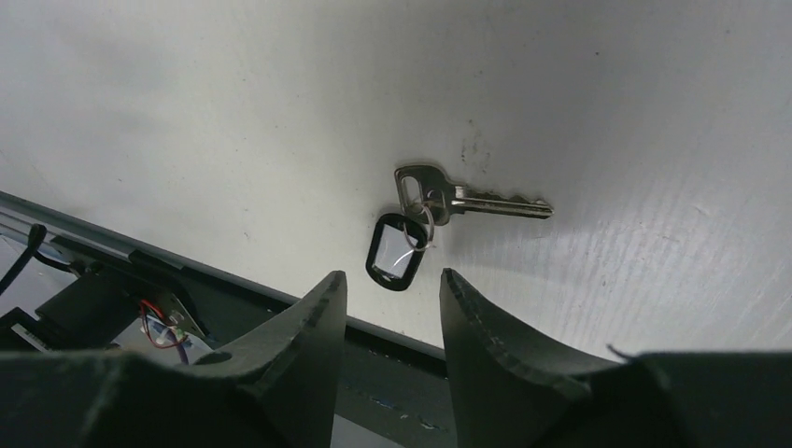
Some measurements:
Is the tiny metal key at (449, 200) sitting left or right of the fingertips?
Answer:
right
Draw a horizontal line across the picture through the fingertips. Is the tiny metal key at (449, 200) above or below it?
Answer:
above
